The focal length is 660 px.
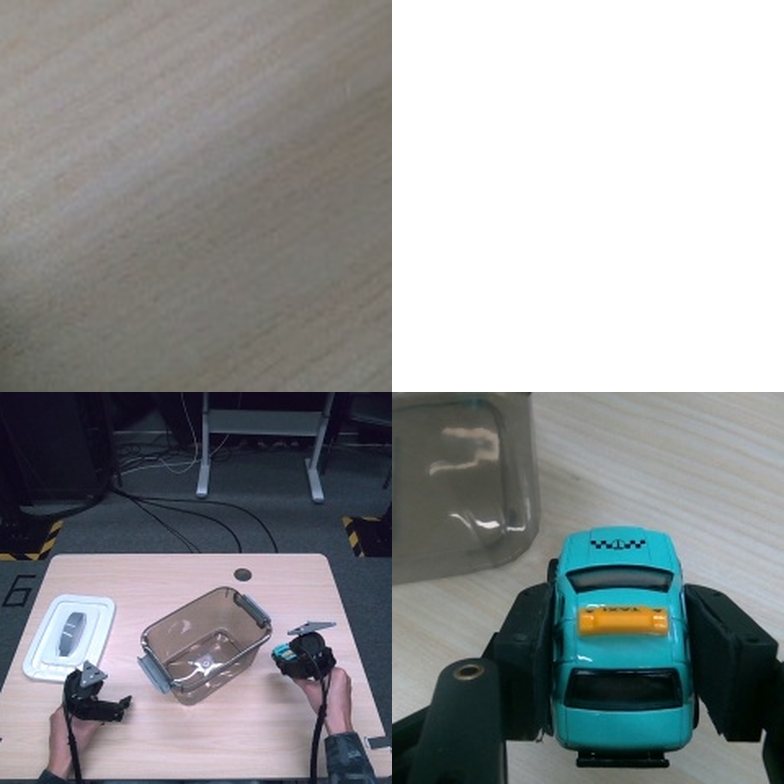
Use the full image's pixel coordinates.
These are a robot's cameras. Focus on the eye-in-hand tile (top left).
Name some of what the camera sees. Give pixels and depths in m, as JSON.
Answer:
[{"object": "tabletop", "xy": [212, 101], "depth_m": 0.114}]

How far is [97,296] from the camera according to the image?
10.0 cm

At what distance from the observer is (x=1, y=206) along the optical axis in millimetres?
105

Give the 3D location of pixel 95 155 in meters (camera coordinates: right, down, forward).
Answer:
(-0.017, -0.007, 0.109)

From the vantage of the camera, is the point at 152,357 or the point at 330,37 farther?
the point at 330,37

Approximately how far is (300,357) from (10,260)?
1.83 inches

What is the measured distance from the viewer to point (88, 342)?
9.8cm

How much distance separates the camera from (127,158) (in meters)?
0.11

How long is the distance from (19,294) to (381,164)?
6.2cm

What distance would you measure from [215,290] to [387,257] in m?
0.03

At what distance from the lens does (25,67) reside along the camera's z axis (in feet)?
0.38

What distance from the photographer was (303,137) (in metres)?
0.11

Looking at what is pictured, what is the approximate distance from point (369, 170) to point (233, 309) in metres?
0.03

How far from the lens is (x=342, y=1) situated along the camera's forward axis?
0.403ft

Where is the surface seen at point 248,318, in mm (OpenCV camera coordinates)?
(8, 18, 100)

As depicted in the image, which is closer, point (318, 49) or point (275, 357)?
point (275, 357)

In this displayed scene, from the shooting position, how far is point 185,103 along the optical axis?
0.372 feet

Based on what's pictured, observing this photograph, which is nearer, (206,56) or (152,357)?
(152,357)
